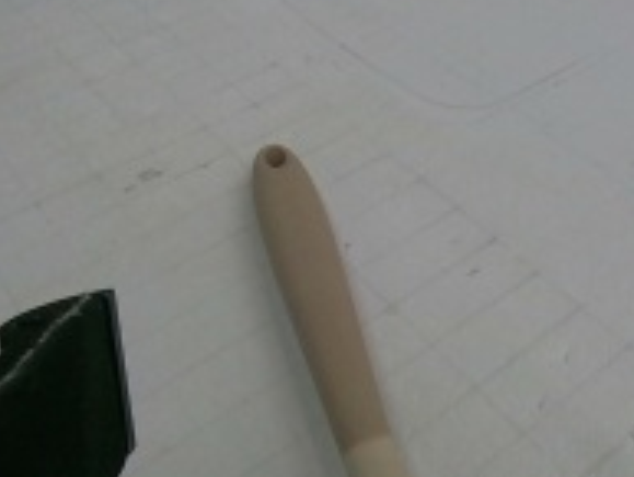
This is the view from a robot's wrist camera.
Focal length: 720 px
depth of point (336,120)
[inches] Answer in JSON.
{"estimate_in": 11.4}
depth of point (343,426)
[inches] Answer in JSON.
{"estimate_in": 7.2}
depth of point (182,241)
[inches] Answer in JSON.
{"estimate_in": 9.6}
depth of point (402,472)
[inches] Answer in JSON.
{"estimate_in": 6.9}
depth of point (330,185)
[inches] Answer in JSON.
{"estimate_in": 10.2}
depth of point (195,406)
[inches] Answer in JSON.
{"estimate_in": 7.8}
